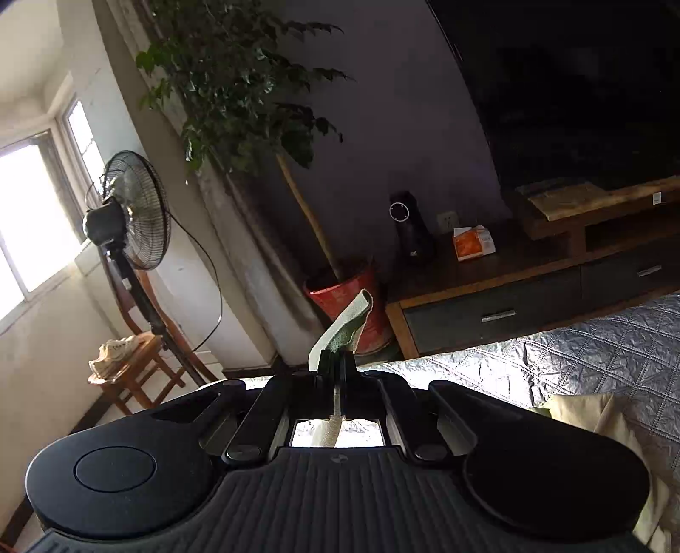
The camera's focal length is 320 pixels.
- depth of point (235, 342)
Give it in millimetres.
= 1243
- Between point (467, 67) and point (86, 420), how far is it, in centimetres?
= 283.5
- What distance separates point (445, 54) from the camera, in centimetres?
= 75.3
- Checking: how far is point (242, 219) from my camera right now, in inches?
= 43.0
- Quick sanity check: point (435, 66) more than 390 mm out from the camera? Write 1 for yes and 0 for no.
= 1
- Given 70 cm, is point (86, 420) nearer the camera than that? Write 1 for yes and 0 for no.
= 0
